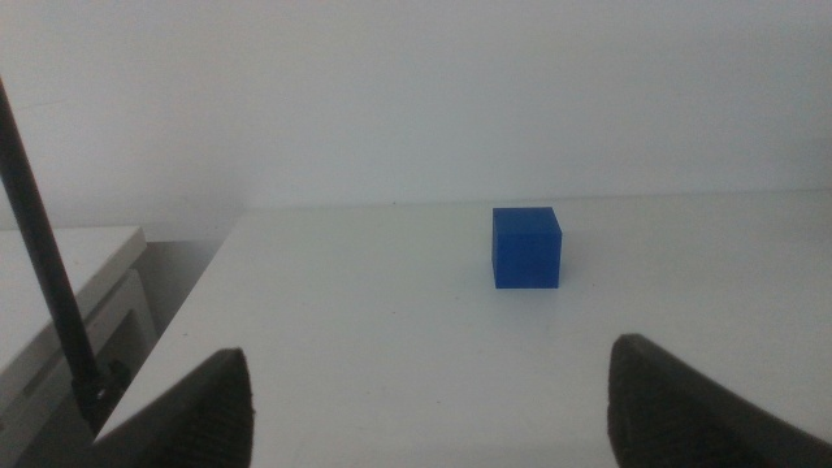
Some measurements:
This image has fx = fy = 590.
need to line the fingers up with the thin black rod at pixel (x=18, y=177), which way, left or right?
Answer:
left
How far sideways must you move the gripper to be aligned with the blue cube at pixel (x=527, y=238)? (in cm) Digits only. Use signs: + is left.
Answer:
-8.4
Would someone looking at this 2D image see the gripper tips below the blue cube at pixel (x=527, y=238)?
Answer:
yes
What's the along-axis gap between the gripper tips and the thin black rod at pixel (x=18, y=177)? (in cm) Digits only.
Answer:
29.6
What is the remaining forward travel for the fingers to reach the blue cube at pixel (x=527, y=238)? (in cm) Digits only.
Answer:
32.6
